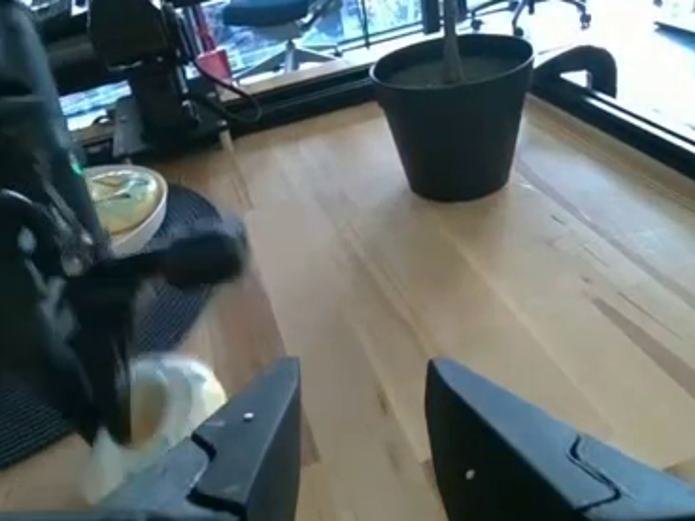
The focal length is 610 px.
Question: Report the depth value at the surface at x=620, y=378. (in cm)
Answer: Close to 31.7 centimetres.

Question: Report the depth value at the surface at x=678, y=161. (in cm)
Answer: Close to 47.2 centimetres.

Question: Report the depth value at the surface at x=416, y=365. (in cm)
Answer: Close to 34.4 centimetres.

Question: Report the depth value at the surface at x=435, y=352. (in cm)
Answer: Close to 35.1 centimetres.

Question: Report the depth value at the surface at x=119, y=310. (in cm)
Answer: Close to 27.0 centimetres.

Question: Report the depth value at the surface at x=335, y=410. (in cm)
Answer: Close to 32.4 centimetres.

